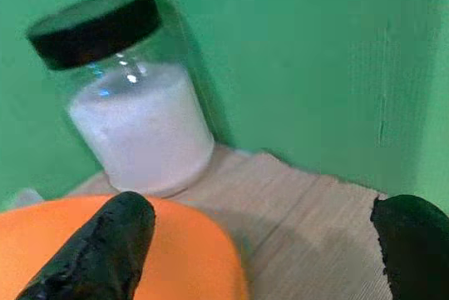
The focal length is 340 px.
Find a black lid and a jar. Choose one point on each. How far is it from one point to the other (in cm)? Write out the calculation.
Black lid: at (96, 28), depth ≈ 22.2 cm
Jar: at (116, 64), depth ≈ 24.1 cm
Difference across the image ≈ 1.8 cm
Depth difference = 24.1 - 22.2 = 1.9 cm
Straight-line distance = sqrt(difference across the image^2 + depth difference^2) = sqrt(1.8^2 + 1.9^2) = 2.6 cm
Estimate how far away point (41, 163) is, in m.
0.337
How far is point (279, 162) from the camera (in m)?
0.287
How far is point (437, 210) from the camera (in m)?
0.082
